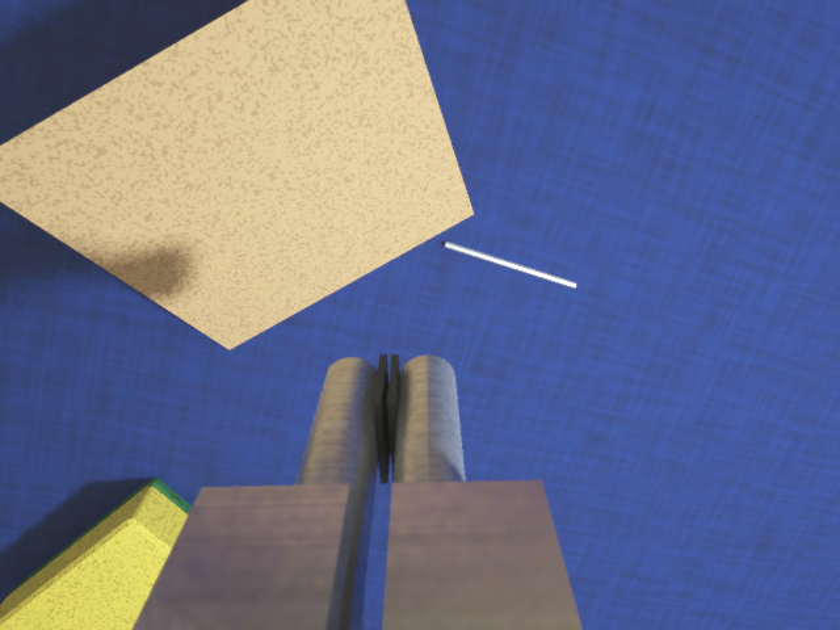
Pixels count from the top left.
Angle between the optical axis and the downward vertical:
19 degrees
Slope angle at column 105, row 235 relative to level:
41 degrees
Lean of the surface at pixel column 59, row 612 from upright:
90 degrees
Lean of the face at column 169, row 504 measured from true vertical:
2 degrees
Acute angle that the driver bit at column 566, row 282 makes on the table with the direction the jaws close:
20 degrees
